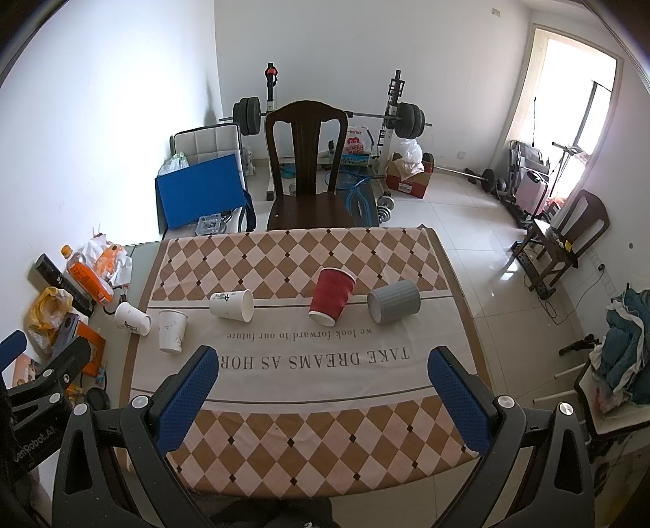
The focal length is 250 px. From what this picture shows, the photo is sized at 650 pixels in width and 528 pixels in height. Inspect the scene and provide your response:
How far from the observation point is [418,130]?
167.4 cm

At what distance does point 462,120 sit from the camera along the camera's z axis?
6.463ft

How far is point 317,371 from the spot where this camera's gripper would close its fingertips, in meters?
0.410

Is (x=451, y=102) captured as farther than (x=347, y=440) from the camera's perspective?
Yes

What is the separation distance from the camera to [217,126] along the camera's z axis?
3.582 ft

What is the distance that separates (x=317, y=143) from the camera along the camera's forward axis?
3.902 ft

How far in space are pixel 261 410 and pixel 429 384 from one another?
368 mm

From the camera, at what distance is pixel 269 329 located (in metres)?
0.558

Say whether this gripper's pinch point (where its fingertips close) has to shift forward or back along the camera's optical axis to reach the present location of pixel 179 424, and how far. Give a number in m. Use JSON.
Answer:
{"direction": "back", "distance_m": 0.057}

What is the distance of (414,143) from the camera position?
71.63 inches

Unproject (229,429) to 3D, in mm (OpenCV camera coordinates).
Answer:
(-188, 311, 414)

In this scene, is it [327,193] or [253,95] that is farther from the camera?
[253,95]

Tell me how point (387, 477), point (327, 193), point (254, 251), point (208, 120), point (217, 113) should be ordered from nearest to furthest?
point (387, 477) < point (254, 251) < point (327, 193) < point (208, 120) < point (217, 113)

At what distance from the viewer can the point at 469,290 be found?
153.0cm

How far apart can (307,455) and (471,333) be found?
493 millimetres

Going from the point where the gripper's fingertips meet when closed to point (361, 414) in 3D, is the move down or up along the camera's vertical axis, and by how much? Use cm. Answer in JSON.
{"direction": "down", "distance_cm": 24.3}

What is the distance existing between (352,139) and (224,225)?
4.289 feet

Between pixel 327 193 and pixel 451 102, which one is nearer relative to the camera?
pixel 327 193

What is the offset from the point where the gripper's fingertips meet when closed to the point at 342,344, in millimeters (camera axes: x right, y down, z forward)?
(42, 114, 414)

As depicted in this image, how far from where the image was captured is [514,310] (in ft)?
4.736

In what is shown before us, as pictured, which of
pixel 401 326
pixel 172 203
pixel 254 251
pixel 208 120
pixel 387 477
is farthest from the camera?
pixel 208 120

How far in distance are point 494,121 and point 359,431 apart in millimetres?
3122

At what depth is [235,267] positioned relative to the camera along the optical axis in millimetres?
656

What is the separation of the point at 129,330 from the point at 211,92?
6.569 ft

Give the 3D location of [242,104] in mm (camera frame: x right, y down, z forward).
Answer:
(-602, -1295, 1492)

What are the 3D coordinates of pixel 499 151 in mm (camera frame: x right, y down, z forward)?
(2098, -1482, 2154)

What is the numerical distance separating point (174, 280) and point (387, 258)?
608 mm
